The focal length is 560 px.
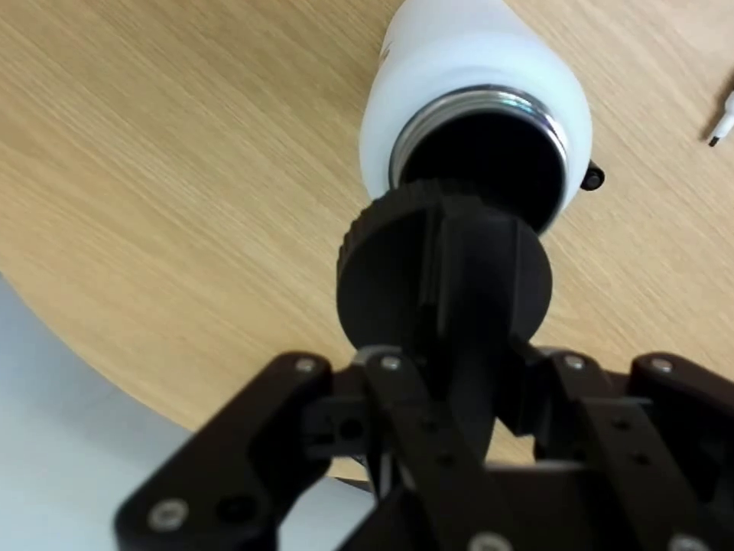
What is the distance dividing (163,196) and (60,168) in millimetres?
87

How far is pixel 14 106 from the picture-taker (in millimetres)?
432

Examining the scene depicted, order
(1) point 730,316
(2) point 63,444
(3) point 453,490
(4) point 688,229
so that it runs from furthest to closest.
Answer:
(2) point 63,444
(1) point 730,316
(4) point 688,229
(3) point 453,490

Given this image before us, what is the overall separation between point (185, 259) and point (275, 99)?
172 mm

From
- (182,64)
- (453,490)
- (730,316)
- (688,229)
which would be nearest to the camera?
(453,490)

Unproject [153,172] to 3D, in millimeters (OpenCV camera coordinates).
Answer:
(-176, -84, 454)

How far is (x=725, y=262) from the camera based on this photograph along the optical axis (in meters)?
0.458

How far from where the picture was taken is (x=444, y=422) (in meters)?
0.100

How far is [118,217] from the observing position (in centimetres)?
47.9

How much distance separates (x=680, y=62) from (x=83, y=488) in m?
0.942

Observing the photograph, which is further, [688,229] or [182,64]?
[688,229]

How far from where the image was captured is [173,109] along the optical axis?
0.426m

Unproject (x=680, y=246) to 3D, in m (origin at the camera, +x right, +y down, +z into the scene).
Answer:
(0.247, -0.023, 0.454)

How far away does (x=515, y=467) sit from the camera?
98 mm

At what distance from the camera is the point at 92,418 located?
92.4 centimetres

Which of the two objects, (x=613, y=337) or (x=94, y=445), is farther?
(x=94, y=445)

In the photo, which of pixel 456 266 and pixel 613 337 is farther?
pixel 613 337

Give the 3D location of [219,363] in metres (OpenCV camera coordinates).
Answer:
(-0.149, 0.089, 0.560)

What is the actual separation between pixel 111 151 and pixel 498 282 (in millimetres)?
405

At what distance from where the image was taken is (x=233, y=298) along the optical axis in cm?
51.6

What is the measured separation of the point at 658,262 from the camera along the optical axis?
0.463m

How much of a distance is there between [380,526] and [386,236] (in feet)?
0.320

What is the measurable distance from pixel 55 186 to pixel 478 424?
0.476 m
